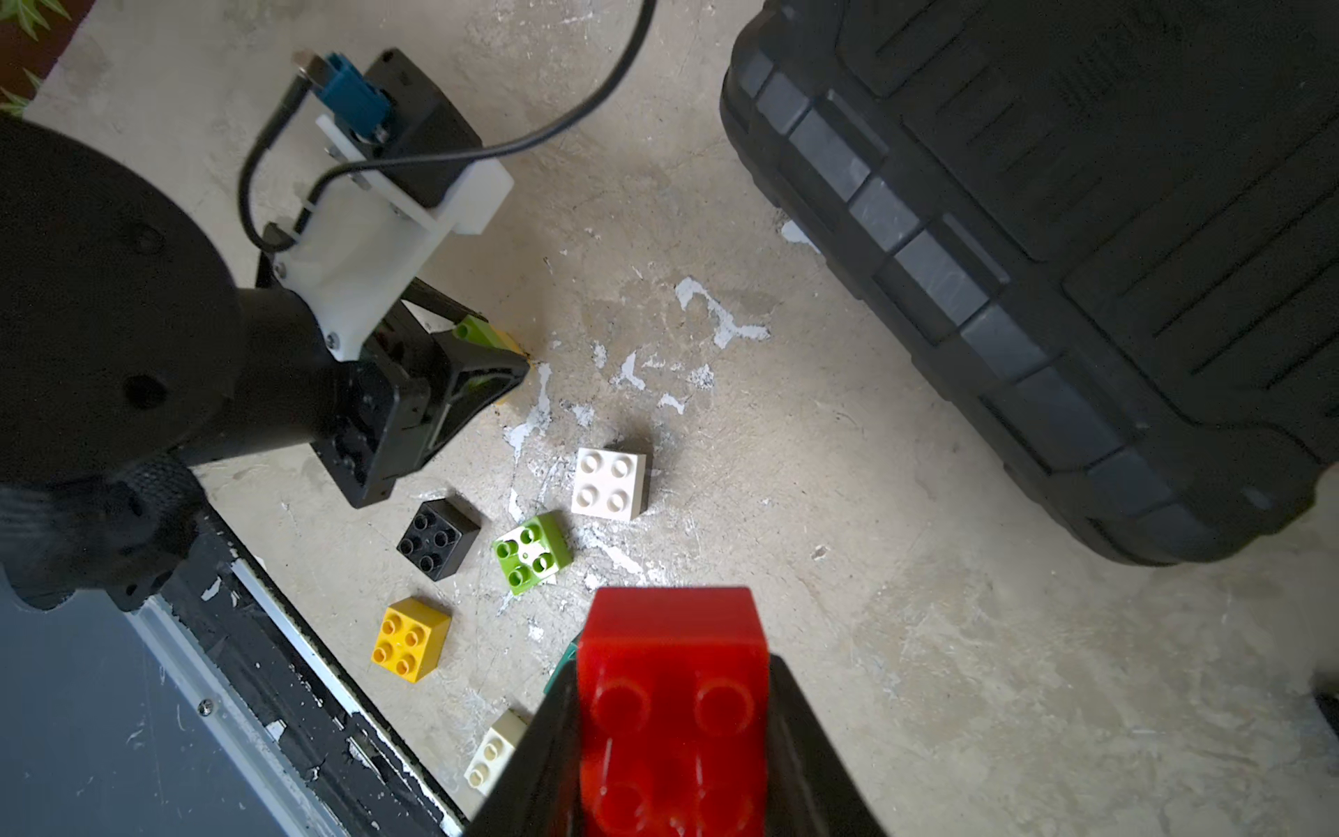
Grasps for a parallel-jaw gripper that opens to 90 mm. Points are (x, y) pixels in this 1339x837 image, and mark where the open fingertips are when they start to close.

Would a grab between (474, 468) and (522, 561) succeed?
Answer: No

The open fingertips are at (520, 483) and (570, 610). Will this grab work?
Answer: Yes

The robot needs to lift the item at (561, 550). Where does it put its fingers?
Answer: [[498, 573], [575, 527]]

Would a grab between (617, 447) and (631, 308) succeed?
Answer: No

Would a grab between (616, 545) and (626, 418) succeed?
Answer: Yes

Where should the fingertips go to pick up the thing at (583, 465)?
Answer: [[573, 474], [667, 487]]

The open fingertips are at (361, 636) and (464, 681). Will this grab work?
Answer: Yes

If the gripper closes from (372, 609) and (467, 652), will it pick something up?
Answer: Yes

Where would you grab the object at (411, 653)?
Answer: [[399, 586], [439, 683]]

